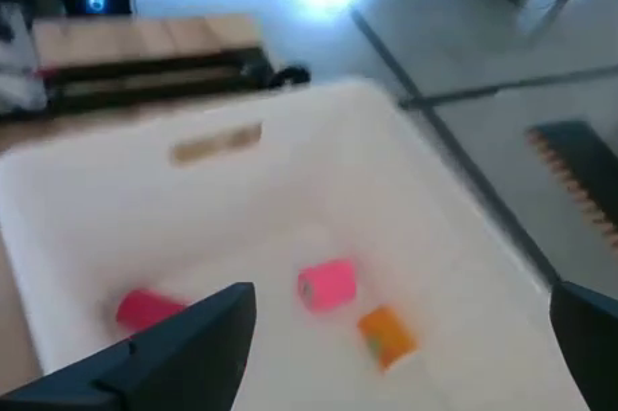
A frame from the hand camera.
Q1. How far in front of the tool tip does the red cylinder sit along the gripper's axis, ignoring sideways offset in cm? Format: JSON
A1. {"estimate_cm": 27.2}

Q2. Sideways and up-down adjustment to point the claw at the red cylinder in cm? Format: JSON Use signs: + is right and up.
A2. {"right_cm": -23.1, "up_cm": -16.2}

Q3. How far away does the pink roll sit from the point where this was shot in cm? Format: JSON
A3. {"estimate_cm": 47.6}

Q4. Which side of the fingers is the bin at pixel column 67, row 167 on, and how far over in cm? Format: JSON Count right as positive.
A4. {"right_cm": -22.3}

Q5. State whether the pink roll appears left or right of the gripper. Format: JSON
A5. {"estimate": "left"}

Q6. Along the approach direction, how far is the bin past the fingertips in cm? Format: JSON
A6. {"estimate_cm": 19.9}

